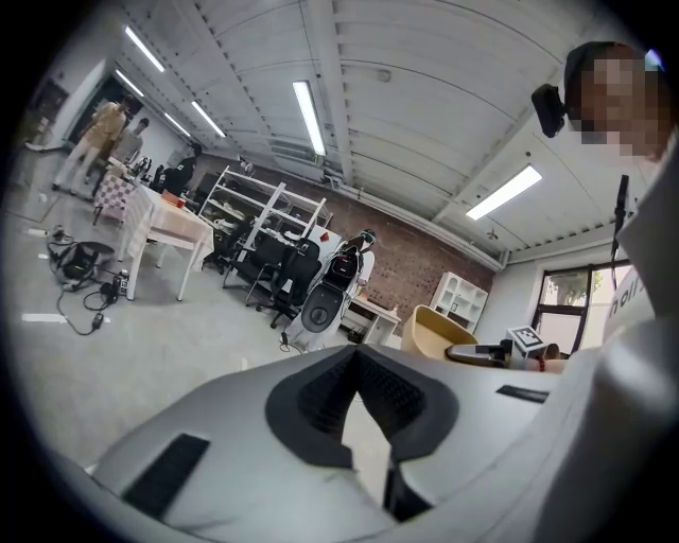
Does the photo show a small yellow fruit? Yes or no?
no
I want to know how far pixel column 479, row 254 is from the camera. Use feet. Answer in a sentence.
Along the camera's viewing axis, pixel column 479, row 254 is 8.2 ft out.
Where in the image do you see any container, and how far from the camera (in feet)?
column 435, row 331, 1.0 ft
